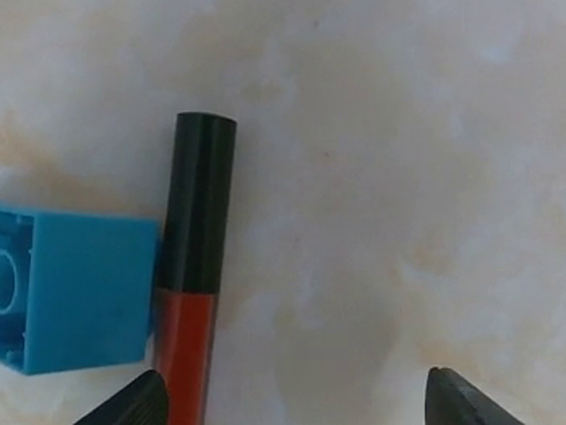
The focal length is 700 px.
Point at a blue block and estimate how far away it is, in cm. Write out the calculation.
Pixel: (52, 266)
Edge pixels: (44, 372), (60, 212)
Size in pixels = sqrt((60 - 44)^2 + (372 - 212)^2) = 161 px
Physical size ≈ 3.1 cm
Distance = focal length * physical size / size in pixels = 700 * 3.1 / 161 = 13.5 cm
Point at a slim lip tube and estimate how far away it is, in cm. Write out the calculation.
Pixel: (205, 132)
Edge pixels: (156, 339), (211, 345)
Size in pixels = sqrt((211 - 156)^2 + (345 - 339)^2) = 55 px
Physical size ≈ 1.2 cm
Distance = focal length * physical size / size in pixels = 700 * 1.2 / 55 = 15.3 cm
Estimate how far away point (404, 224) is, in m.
0.17
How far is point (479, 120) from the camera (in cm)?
16.5
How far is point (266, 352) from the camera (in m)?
0.17
